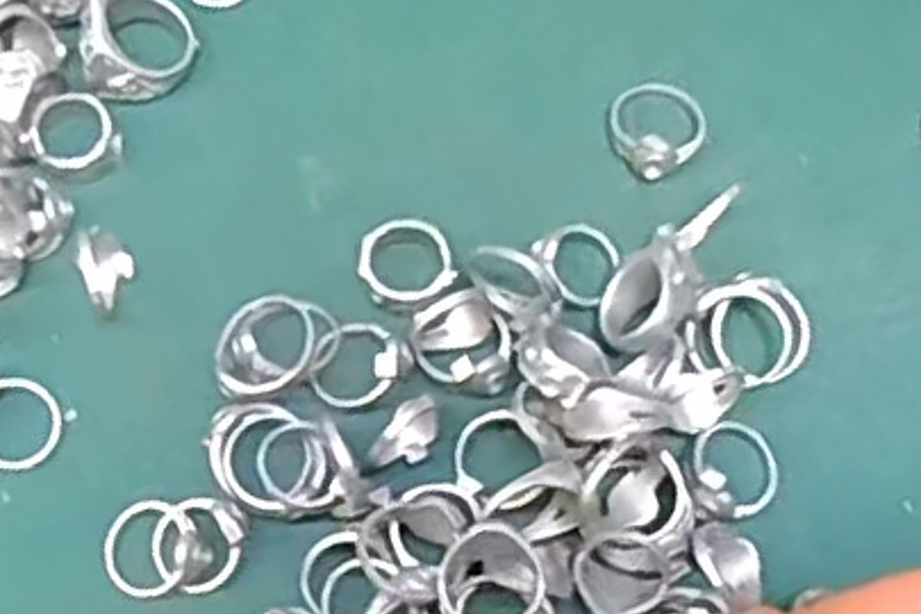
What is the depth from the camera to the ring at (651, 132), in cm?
31.7
